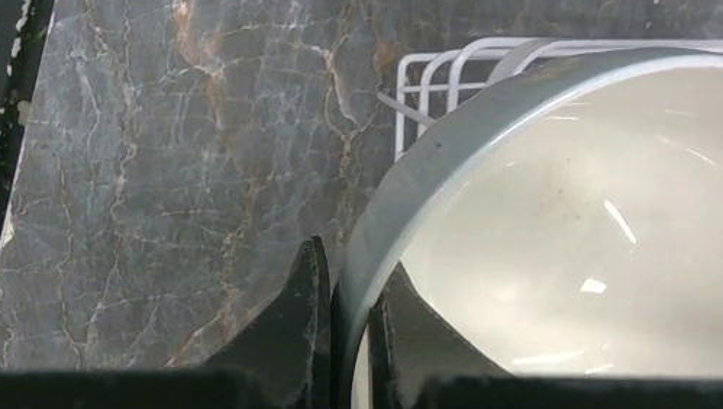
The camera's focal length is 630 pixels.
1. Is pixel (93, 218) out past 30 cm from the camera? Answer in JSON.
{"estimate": false}
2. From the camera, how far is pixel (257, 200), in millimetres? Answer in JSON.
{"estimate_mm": 280}
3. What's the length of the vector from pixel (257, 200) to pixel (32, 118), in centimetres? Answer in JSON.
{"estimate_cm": 10}
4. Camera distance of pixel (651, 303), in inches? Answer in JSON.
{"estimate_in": 7}
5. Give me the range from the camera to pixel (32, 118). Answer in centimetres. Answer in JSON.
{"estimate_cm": 23}
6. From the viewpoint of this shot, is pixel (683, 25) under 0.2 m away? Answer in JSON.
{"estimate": false}
